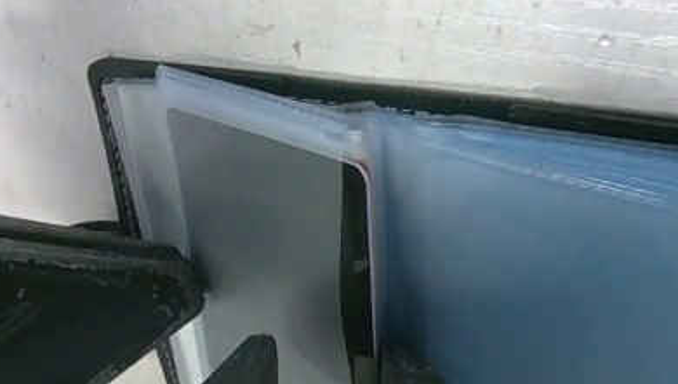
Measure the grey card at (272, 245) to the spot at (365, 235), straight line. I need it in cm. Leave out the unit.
2.6

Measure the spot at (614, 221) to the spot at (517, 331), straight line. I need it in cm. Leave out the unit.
2.7

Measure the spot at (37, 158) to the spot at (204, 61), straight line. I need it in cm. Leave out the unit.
8.0

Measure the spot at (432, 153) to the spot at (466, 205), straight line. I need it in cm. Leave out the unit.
1.0

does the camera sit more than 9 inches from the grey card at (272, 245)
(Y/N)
N

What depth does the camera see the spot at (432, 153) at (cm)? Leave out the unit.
12.3

